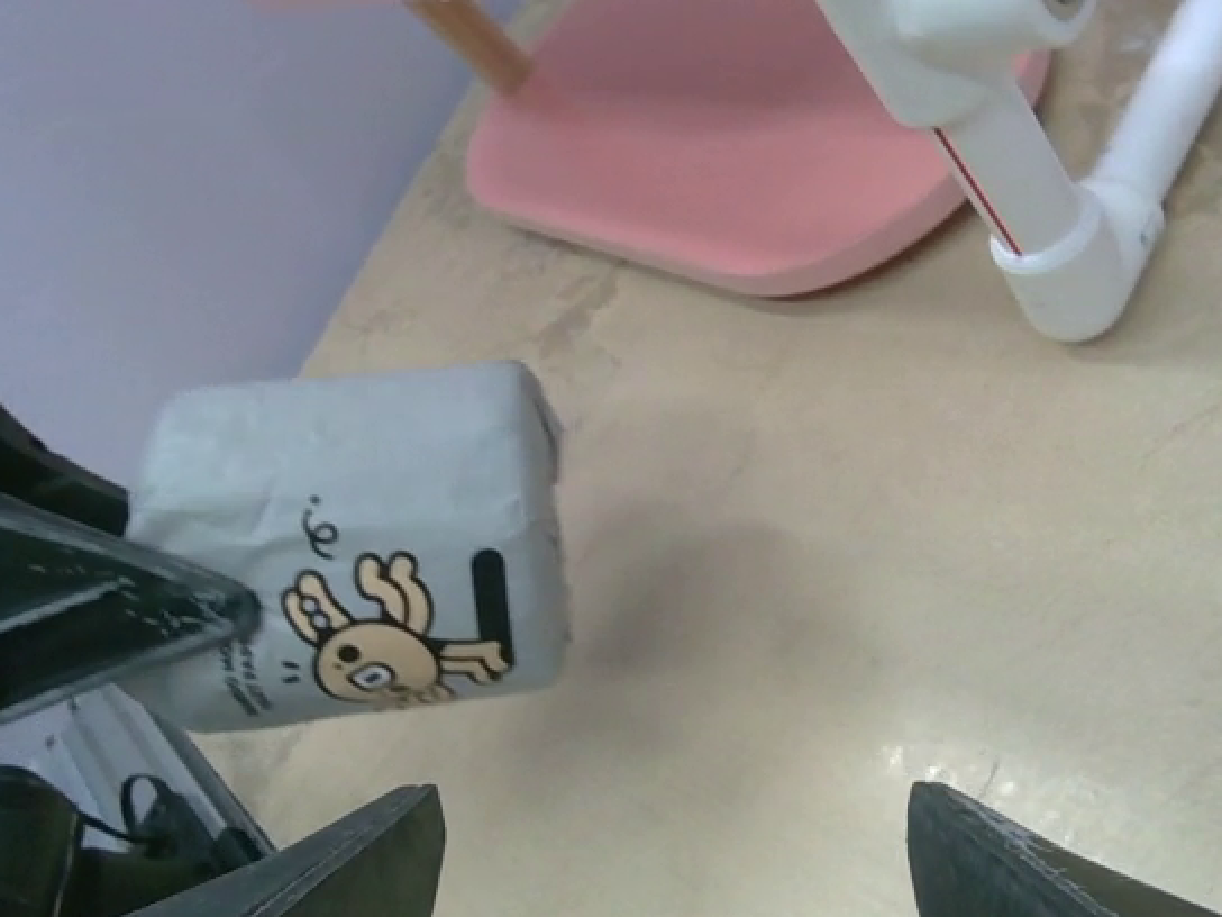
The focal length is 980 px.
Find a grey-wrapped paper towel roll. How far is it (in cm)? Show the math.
Position in the image: (351, 488)
Opposite edges: (194, 561), (559, 528)
Size in pixels = √((559 − 194)² + (561 − 528)²) = 366 px
Physical size ≈ 10.2 cm
Depth = focal length × physical size / size in pixels = 980 × 10.2 / 366 = 27.3 cm
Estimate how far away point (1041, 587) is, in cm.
30.1
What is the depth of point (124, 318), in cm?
65.4
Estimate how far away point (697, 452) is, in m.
0.420
